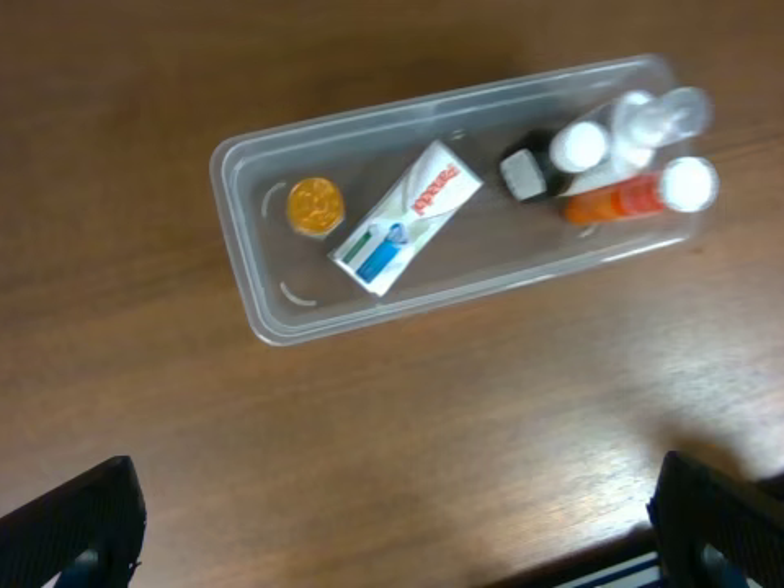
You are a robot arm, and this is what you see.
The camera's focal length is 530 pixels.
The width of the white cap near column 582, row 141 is 3.9cm.
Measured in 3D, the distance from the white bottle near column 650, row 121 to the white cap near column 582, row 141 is 4.5cm.
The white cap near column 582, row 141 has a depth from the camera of 34.6cm.
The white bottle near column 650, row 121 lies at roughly 34.1cm from the camera.
